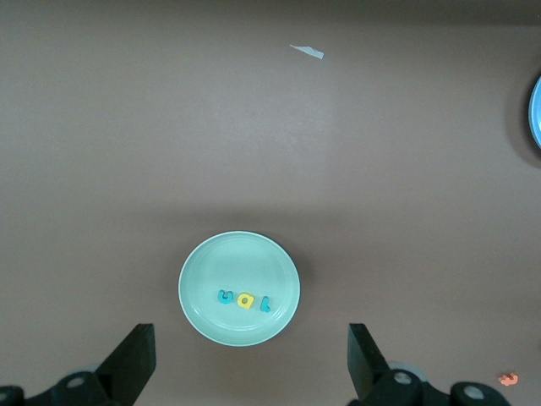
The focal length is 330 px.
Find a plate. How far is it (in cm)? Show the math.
Pixel: (239, 285)
Opposite edges: (178, 288), (299, 288)
Size in pixels = 299 - 178 = 121 px
Actual size ≈ 19.8 cm
Depth = focal length * actual size / size in pixels = 330 * 19.8 / 121 = 54.0 cm
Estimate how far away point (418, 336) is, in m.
0.584
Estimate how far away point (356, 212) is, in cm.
54.9
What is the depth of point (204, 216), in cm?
54.3
